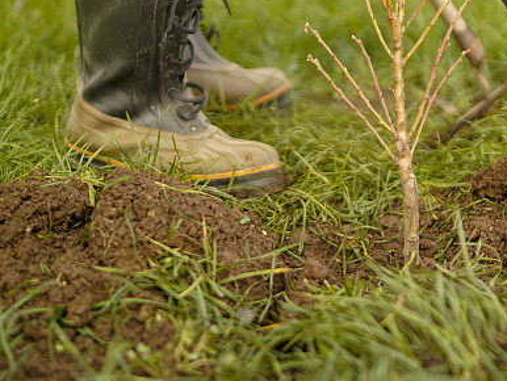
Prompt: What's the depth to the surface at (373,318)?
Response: 110.1 cm

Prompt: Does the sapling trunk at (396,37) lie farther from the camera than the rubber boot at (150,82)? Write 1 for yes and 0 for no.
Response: 0

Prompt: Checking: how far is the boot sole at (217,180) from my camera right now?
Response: 147.6 cm

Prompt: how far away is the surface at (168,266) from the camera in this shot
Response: 118.7 cm

